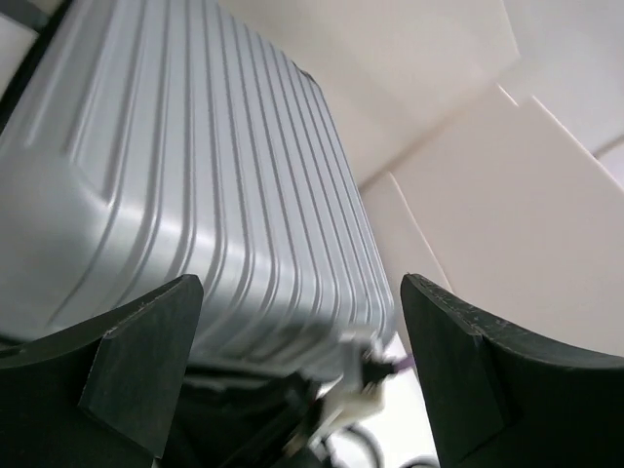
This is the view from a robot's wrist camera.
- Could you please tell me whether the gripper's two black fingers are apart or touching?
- They are apart.
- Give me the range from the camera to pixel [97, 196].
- approx. 193 millimeters
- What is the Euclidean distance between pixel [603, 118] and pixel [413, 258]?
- approx. 788 millimeters
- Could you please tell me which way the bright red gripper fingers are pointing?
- The gripper fingers are black, not red.
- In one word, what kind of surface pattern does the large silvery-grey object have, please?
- Ribbed
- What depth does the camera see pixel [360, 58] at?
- approx. 732 millimeters
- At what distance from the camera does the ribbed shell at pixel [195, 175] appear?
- approx. 257 millimeters
